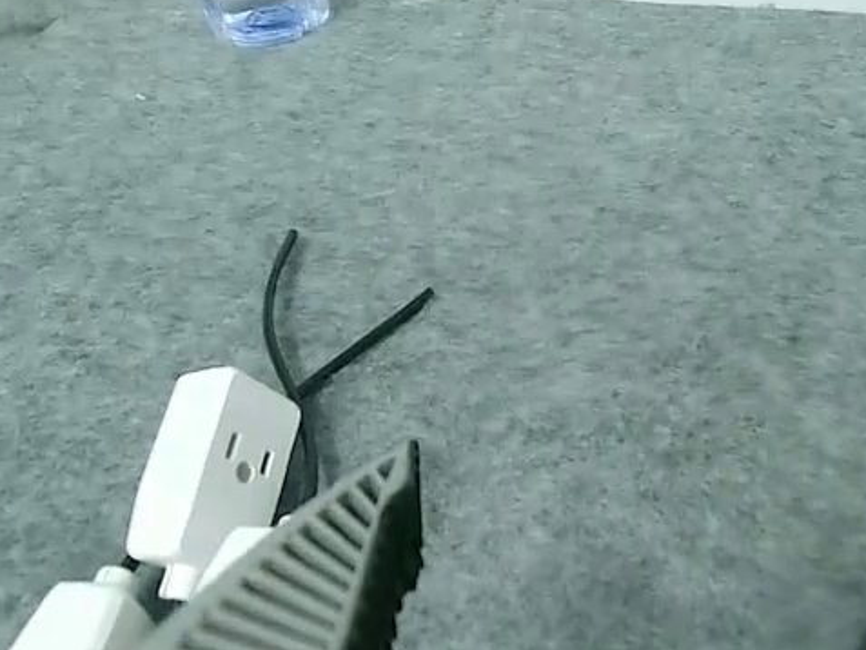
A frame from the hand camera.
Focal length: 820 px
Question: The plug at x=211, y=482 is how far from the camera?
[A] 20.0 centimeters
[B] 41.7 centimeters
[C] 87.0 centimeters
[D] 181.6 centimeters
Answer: [A] 20.0 centimeters

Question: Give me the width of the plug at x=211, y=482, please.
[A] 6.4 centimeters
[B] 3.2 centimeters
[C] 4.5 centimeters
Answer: [B] 3.2 centimeters

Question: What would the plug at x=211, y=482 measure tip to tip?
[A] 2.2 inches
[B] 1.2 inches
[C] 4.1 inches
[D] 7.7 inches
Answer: [A] 2.2 inches

